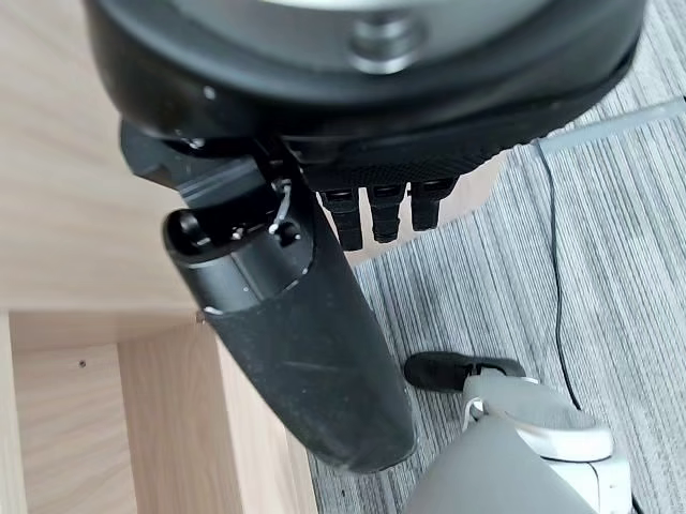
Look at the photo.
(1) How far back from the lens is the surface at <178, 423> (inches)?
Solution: 20.9in
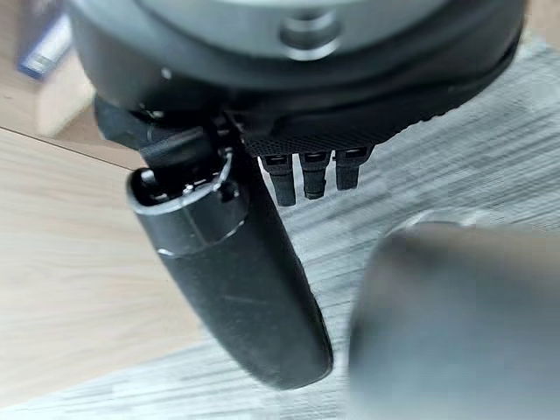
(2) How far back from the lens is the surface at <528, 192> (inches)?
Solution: 18.4in
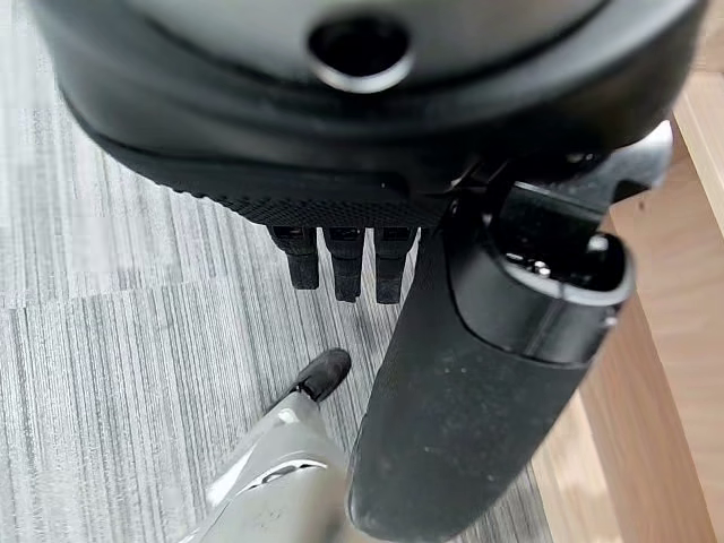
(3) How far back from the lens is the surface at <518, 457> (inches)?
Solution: 2.5in
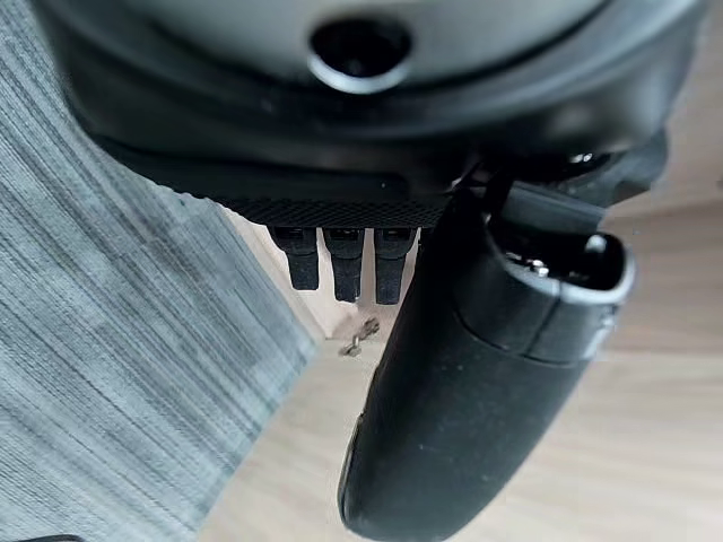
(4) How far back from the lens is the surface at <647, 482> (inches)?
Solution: 10.7in
